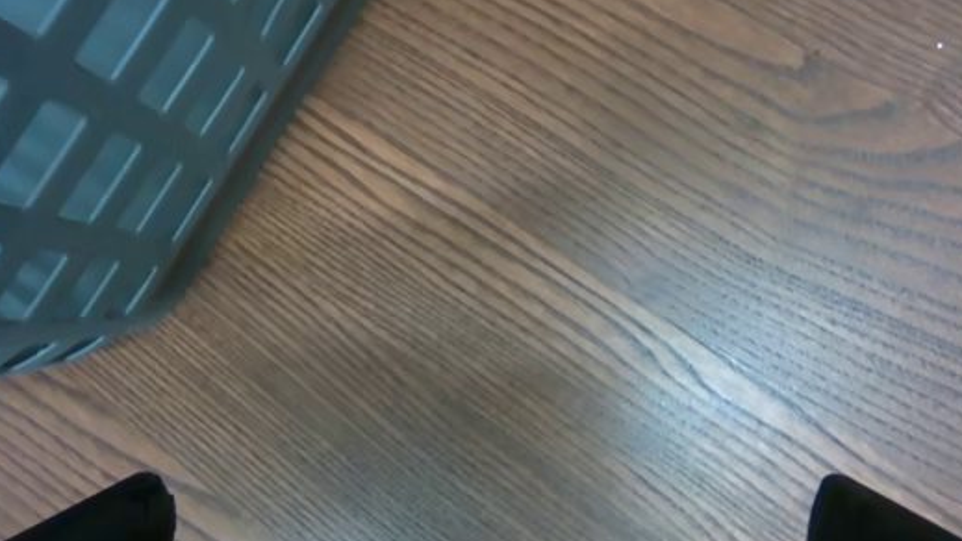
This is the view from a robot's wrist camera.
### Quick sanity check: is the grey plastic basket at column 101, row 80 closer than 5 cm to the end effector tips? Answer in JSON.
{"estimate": false}

